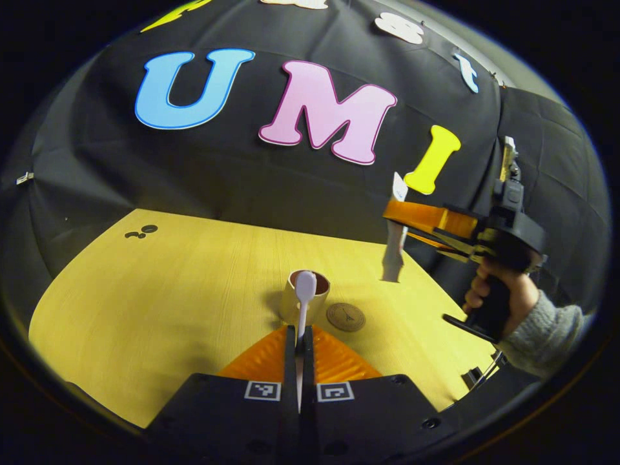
Question: Give me the direct distance from the black cloth booth wall located at x=251, y=174 to the thin white toothbrush located at x=303, y=297.
Answer: 20.4 inches

Question: Where along the depth axis is the thin white toothbrush located at x=303, y=297, counting from the camera?
Answer: 5.4 inches

Question: Next, the distance between point x=320, y=361 and the round brown coaster located at x=345, y=317.
Answer: 13.9 inches

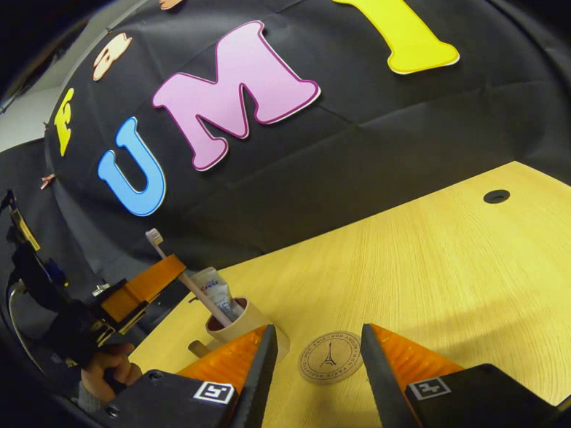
Question: Give me the direct distance from the round coaster located at x=330, y=357 to the cup located at x=236, y=325.
Answer: 4.5 inches

Question: Where along the depth axis is the toothpaste located at x=214, y=291, counting from the camera?
Answer: 10.2 inches

Question: Next, the distance between the toothpaste located at x=214, y=291 and point x=480, y=349.
Answer: 11.4 inches

